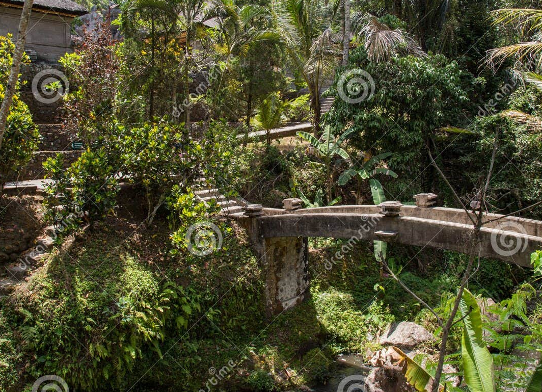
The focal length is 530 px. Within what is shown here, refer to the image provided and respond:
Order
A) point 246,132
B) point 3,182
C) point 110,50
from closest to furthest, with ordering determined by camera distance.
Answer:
point 3,182
point 110,50
point 246,132

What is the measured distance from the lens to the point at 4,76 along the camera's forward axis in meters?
13.8

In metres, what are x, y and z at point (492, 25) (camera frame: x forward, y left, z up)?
(20.98, -8.91, 6.85)

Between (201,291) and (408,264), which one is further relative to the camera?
(408,264)

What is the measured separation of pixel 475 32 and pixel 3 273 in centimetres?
1911

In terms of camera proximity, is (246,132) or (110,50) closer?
(110,50)

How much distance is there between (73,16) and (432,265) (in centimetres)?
1689

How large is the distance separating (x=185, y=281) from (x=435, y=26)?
14775 mm

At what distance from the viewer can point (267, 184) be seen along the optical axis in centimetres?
2052

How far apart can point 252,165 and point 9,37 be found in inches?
369

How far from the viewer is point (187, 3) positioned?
53.2 ft

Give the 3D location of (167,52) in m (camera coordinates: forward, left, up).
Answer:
(16.86, 3.31, 4.59)

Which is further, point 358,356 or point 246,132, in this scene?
point 246,132

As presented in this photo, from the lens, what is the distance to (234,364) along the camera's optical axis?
13806 millimetres

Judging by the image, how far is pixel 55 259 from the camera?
42.1ft

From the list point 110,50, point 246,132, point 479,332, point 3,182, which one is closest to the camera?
point 479,332

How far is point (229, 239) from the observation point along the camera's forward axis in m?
15.6

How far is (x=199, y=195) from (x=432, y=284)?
8281 millimetres

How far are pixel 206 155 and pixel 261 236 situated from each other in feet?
9.71

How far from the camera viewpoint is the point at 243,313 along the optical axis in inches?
594

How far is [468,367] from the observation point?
7.01 m

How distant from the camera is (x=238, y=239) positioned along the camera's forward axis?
15749 mm

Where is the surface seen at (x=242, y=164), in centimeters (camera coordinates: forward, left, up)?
(1705, 90, 100)
